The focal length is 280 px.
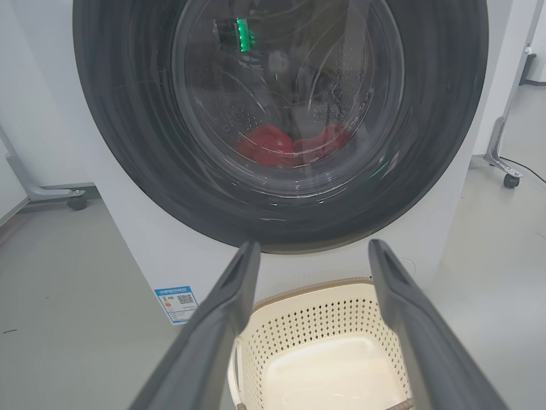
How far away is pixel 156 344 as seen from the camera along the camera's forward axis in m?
0.567

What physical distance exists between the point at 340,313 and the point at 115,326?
0.463m

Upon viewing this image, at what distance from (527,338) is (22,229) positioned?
1377 mm

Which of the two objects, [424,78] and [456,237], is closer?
[424,78]

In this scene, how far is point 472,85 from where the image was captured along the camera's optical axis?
0.293 metres

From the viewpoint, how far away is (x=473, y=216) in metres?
0.785

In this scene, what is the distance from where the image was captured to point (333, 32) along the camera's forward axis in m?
0.347

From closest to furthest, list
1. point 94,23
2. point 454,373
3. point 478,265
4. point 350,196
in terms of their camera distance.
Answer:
point 454,373 < point 94,23 < point 350,196 < point 478,265

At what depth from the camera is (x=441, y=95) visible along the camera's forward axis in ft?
1.020

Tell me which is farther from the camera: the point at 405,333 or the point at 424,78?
the point at 424,78

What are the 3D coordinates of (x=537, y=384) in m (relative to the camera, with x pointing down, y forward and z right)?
(0.297, 0.399, 0.432)

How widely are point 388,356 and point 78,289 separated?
70.9 cm

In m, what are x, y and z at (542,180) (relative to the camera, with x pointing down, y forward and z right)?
(-0.089, 0.914, 1.004)

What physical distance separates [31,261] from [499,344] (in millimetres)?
1137

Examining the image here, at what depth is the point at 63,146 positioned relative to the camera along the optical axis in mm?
946

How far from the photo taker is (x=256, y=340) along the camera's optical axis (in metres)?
0.452

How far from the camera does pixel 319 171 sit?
1.403ft

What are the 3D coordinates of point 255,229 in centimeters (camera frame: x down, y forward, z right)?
(3.6, 40.8, -2.4)

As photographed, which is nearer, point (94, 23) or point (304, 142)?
point (94, 23)

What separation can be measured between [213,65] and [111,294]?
0.583 meters

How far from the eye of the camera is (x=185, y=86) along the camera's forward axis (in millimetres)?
355

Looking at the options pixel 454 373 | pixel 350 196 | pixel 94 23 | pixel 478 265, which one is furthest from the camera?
pixel 478 265

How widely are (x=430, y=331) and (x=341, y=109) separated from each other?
40.5cm
